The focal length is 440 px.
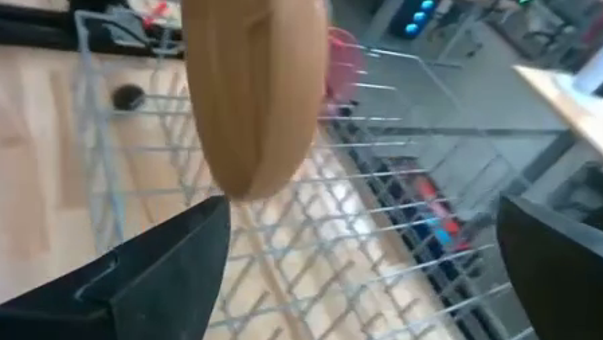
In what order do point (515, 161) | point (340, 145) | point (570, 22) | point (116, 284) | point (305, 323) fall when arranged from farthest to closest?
point (570, 22) > point (515, 161) > point (340, 145) > point (305, 323) > point (116, 284)

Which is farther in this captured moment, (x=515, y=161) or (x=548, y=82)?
(x=515, y=161)

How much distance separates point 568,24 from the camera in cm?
386.3

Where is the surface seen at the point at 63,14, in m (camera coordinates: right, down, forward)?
(-0.357, -0.235, 0.673)

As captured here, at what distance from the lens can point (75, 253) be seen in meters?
0.467

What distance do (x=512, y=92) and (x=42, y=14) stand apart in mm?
4015

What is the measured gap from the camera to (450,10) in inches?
143.27

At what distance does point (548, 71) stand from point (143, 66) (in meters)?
1.930

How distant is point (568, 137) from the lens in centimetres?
195.5

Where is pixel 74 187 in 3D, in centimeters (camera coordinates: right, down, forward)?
(-25.4, 1.9, 51.5)

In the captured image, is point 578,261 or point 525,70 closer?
point 578,261

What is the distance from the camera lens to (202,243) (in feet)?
0.296

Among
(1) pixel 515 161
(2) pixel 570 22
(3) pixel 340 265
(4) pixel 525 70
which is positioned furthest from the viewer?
(2) pixel 570 22

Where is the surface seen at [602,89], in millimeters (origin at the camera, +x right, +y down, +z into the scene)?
(1333, -354, 1814)

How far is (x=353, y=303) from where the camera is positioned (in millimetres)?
556

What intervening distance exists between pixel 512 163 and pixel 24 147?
9.752 feet

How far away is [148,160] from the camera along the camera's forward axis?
1.909ft

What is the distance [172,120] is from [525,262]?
0.611 meters

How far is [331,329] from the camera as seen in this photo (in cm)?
51.6

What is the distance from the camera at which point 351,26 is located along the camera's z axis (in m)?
3.353

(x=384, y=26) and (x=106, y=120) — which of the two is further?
(x=384, y=26)

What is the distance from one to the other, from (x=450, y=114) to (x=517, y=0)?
3.916 feet

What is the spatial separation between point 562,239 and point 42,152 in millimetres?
567
